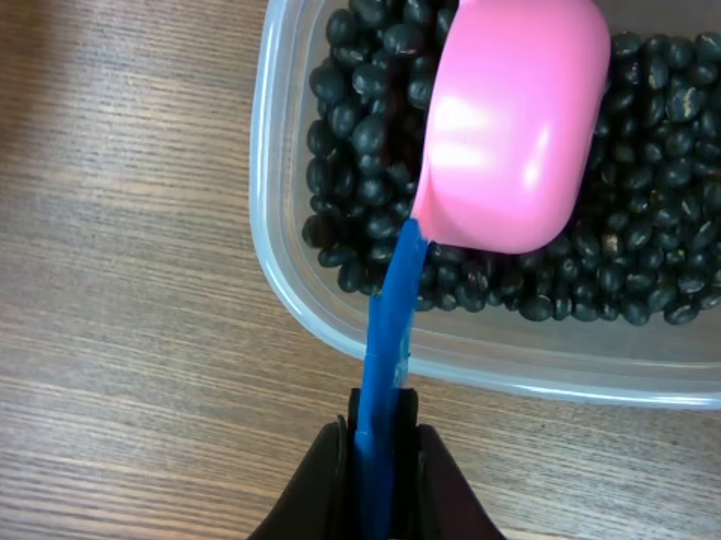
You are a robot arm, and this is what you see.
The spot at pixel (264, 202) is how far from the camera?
Roughly 12.0 centimeters

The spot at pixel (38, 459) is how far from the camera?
Roughly 22.7 centimeters

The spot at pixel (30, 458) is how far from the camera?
Roughly 22.7 centimeters

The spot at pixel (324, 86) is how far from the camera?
Roughly 12.0 centimeters

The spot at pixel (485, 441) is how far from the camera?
Roughly 20.7 centimeters

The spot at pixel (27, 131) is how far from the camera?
Roughly 19.5 centimeters

